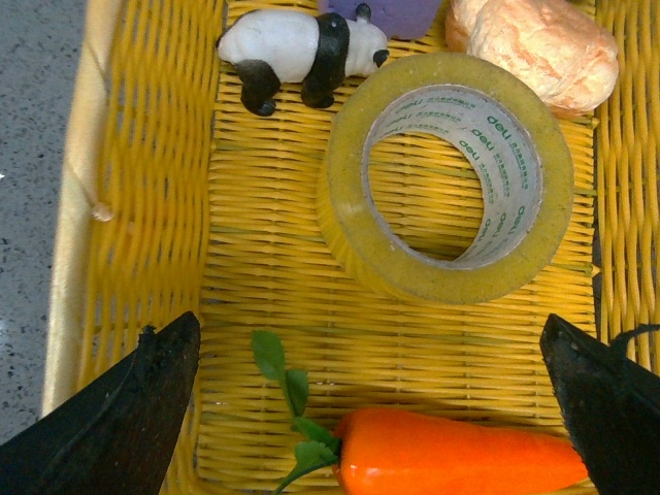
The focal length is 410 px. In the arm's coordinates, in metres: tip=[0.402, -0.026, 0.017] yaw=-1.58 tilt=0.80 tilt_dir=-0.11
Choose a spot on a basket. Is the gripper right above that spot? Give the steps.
Basket: at (189, 211)
Spot straight below the gripper: (323, 347)
Gap right in the image ≈ -0.067 m
Gap up in the image ≈ 0.058 m
Image right, in the arm's axes = (cos(yaw), sin(yaw)) = (cos(-1.58), sin(-1.58)) = (-0.009, -1.000)
Image up, in the arm's axes = (-sin(yaw), cos(yaw)) = (1.000, -0.009)
Move = gap right × image right + gap up × image up = -0.067 × (-0.009, -1.000) + 0.058 × (1.000, -0.009) = (0.059, 0.066) m
New position = tip + move = (0.402, -0.026) + (0.059, 0.066) = (0.461, 0.040) m
Distance to move = √(0.059² + 0.066²) = 0.089 m
Lined up (within 0.02 m)? 0.089 ≥ 0.02, so no
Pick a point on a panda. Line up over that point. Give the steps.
Panda: at (273, 46)
Spot straight below the gripper: (323, 347)
Gap right in the image ≈ -0.032 m
Gap up in the image ≈ 0.125 m
Image right, in the arm's axes = (cos(yaw), sin(yaw)) = (cos(-1.58), sin(-1.58)) = (-0.009, -1.000)
Image up, in the arm's axes = (-sin(yaw), cos(yaw)) = (1.000, -0.009)
Move = gap right × image right + gap up × image up = -0.032 × (-0.009, -1.000) + 0.125 × (1.000, -0.009) = (0.125, 0.031) m
New position = tip + move = (0.402, -0.026) + (0.125, 0.031) = (0.527, 0.005) m
Distance to move = √(0.125² + 0.031²) = 0.129 m
Lined up to begin with (within 0.02 m)? 0.129 ≥ 0.02, so no
